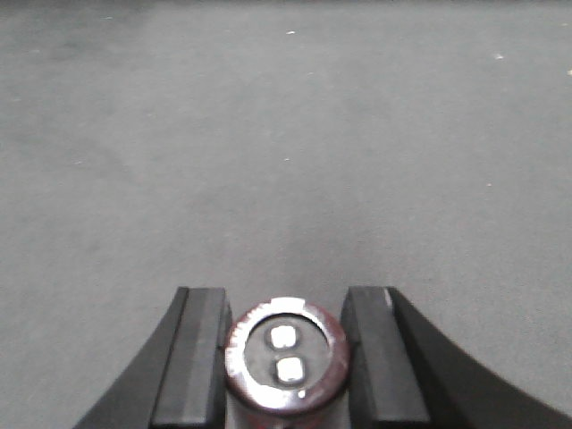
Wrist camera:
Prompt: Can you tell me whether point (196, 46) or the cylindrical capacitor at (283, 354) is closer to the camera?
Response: the cylindrical capacitor at (283, 354)

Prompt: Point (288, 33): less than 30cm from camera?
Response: no

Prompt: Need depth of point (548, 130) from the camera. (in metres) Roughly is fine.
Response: roughly 0.56m

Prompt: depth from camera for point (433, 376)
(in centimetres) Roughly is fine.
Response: roughly 8cm

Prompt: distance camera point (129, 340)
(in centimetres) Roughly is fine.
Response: roughly 41cm

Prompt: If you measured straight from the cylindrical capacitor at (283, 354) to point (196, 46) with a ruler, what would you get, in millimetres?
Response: roughly 679mm

